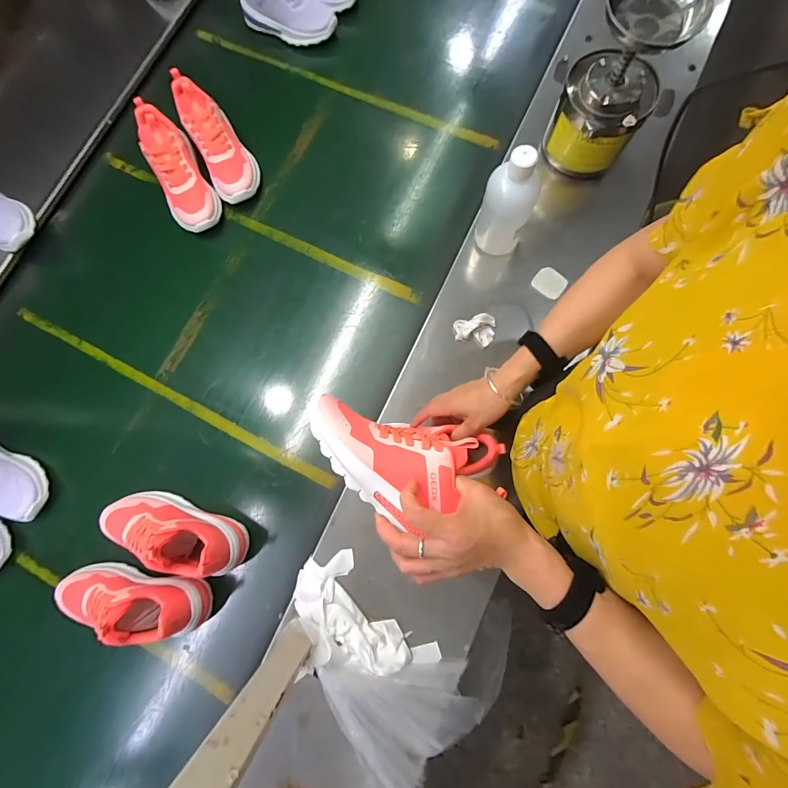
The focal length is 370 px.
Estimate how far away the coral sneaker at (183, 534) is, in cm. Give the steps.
Opposite edges: (105, 507), (239, 565)
Real size parallel to the image plane ≈ 21.8 cm
Apparent size = √((239 − 105)² + (565 − 507)²) = 146 px
Depth = focal length × real size ÷ apparent size = 370 × 21.8 ÷ 146 = 55.2 cm
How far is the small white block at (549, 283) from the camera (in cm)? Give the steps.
Opposite edges: (536, 273), (562, 293)
Real size parallel to the image plane ≈ 5.6 cm
Apparent size = √((562 − 536)² + (293 − 273)²) = 33 px
Depth = focal length × real size ÷ apparent size = 370 × 5.6 ÷ 33 = 62.8 cm
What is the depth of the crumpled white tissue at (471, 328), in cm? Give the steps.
Opposite edges: (452, 329), (495, 329)
Real size parallel to the image plane ≈ 7.1 cm
Apparent size = 495 − 452 = 43 px
Depth = focal length × real size ÷ apparent size = 370 × 7.1 ÷ 43 = 61.1 cm
